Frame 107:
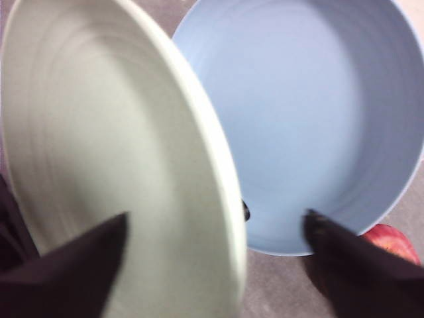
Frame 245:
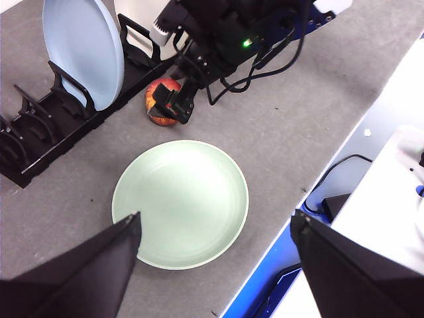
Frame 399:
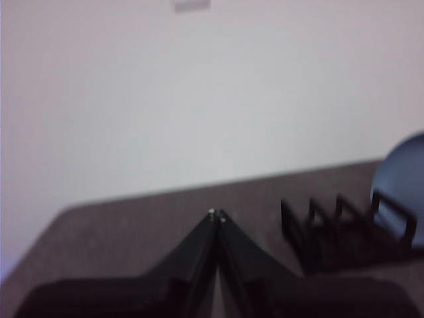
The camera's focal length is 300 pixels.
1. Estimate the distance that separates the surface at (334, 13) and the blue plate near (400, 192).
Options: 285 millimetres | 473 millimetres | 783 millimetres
473 millimetres
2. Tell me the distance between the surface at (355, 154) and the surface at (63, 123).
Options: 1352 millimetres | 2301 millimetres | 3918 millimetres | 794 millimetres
794 millimetres
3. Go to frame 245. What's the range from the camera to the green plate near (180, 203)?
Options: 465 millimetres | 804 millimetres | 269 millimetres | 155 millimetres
465 millimetres
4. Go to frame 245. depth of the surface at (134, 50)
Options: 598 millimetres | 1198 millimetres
598 millimetres
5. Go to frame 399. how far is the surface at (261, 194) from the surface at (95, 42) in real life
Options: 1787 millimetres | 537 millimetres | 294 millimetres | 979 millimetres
537 millimetres
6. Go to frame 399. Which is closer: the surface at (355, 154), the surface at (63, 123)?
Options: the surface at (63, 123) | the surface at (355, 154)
the surface at (63, 123)
